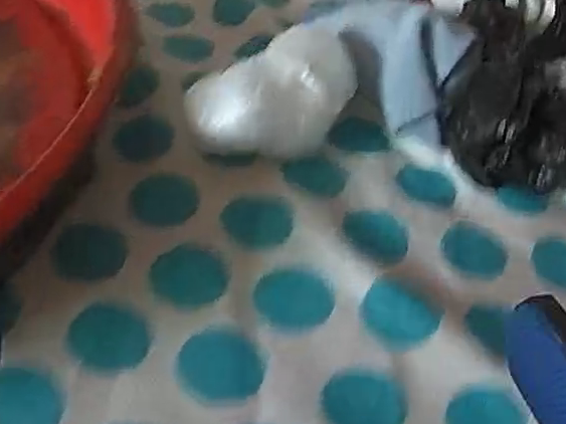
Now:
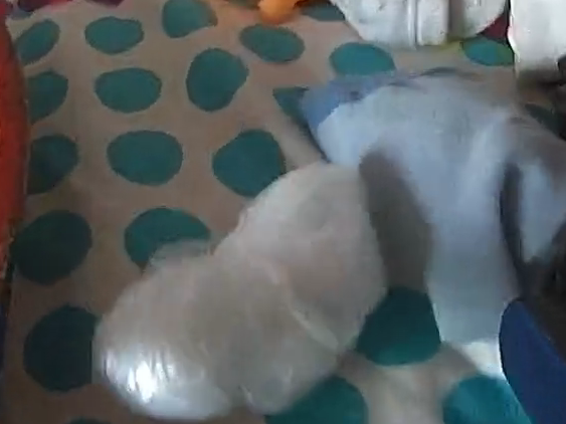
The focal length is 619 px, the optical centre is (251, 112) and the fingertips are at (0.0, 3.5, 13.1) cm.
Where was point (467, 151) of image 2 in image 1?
[401, 23]
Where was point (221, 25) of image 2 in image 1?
out of view
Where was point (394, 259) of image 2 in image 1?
[361, 71]
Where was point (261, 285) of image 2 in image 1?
[286, 67]
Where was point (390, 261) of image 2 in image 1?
[358, 70]
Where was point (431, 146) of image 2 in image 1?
[380, 24]
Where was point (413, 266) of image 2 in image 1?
[372, 84]
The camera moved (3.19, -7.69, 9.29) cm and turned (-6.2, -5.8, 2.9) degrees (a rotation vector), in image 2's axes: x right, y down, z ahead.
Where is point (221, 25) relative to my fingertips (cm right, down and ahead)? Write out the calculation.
In image 1: out of view, so can't triangulate
Estimated depth ~ 23.9 cm
Right of the camera = (x - centre x) * depth / focal length = (221 - 251) * 23.9 / 619 = -1.2 cm
Down from the camera = (y - centre y) * depth / focal length = (25 - 112) * 23.9 / 619 = -3.4 cm
Offset = (right, down, depth) - fingertips = (-1.2, -3.4, 23.9) - (0.0, 3.5, 13.1) = (-1.2, -6.9, 10.8) cm
Between the fingers? no
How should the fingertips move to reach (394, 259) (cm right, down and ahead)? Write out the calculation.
In image 1: (361, 71)
Lens distortion: small
Corrected for the turn = (361, 71) rotated by (6.2, 5.8, -2.9) degrees = (425, -6)
Parallax in y = -6 - 259 = -265 px
Pixels from centre = -6 - 112 = -118 px
Depth = (focal length * move down - pixels from centre * move ahead) / parallax = (619 * (-7.69) - (-118) * 9.29) / (-265) = (-4760.11 - (-1096.22)) / (-265) = -3663.89 / (-265) = 13.8 cm
Right of the camera ~ 3.3 cm
Down from the camera ~ 3.4 cm
Offset = (right, down, depth) - fingertips = (3.3, 3.4, 13.8) - (0.0, 3.5, 13.1) = (3.3, -0.1, 0.7) cm
Between the fingers? maybe
